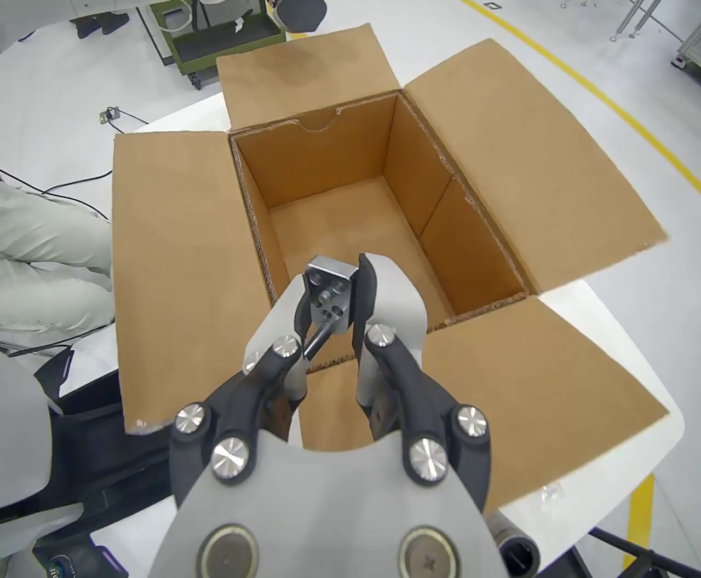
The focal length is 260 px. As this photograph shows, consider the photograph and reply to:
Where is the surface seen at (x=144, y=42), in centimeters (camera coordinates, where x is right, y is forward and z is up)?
(-135.3, 169.6, 171.3)

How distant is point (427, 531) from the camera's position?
48 mm

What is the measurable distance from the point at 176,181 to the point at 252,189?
9.1 centimetres

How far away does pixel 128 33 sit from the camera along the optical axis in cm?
175.0

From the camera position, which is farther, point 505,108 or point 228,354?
point 505,108

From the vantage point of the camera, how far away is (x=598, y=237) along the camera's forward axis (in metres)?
0.217

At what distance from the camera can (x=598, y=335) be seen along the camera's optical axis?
0.373m

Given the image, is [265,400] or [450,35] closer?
[265,400]

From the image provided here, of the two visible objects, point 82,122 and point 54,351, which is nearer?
point 54,351

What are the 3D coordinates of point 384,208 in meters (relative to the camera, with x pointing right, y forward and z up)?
(0.081, 0.451, 0.130)

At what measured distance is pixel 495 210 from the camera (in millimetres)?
254

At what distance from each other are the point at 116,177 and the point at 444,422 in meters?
0.337

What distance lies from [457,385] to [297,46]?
0.456 m

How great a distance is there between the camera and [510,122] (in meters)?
0.264

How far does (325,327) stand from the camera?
0.421 feet

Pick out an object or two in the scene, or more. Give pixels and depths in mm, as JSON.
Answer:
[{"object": "metal block", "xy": [328, 299], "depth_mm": 123}, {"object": "box", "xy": [328, 143], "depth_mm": 366}]

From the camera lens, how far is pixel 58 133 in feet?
4.527

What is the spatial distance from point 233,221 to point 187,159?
97mm
